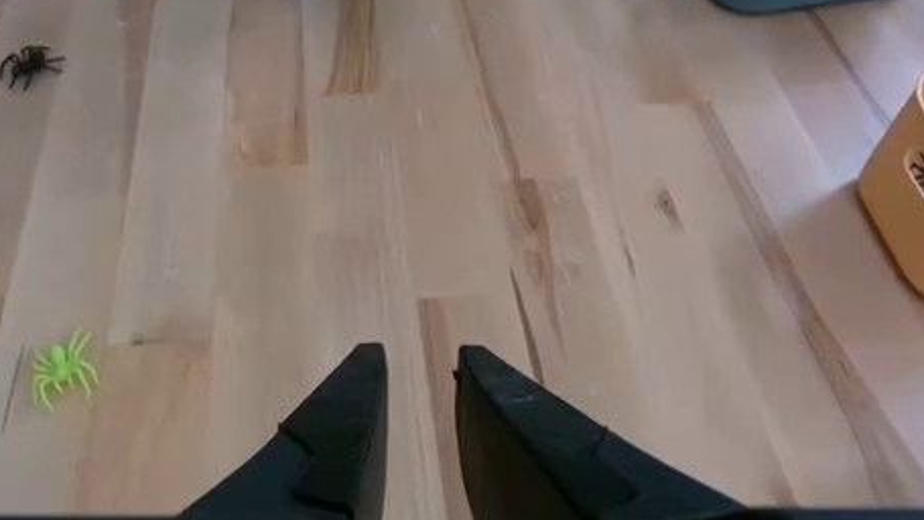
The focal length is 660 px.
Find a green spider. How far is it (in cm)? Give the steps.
Location: (61, 366)
Endpoints: (35, 376), (89, 365)
Apparent size = √((89 − 35)² + (376 − 365)²) = 55 px
Actual size ≈ 2.1 cm
Depth = focal length × actual size ÷ apparent size = 660 × 2.1 ÷ 55 = 25.2 cm
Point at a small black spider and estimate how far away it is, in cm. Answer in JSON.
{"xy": [25, 61], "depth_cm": 36.2}
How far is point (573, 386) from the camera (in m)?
0.266
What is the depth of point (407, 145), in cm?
33.5
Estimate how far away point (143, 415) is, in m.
0.256
